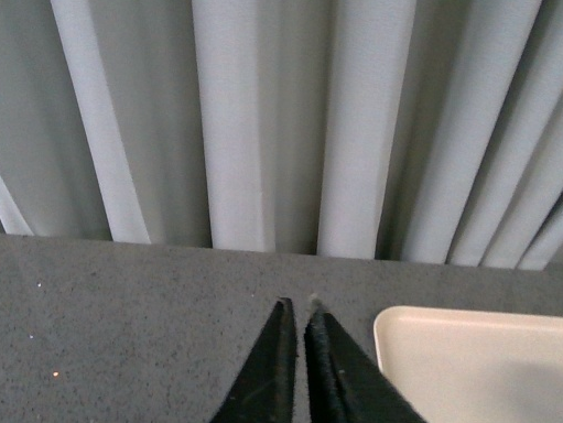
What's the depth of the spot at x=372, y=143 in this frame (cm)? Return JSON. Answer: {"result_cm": 43.7}
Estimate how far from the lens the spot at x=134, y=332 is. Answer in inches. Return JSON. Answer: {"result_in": 16.6}
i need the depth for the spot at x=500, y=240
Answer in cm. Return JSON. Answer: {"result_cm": 49.3}
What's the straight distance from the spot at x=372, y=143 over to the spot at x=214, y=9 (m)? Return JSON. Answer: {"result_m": 0.192}
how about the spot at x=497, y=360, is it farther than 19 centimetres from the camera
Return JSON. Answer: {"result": true}
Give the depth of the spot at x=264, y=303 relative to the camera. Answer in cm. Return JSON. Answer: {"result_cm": 46.6}
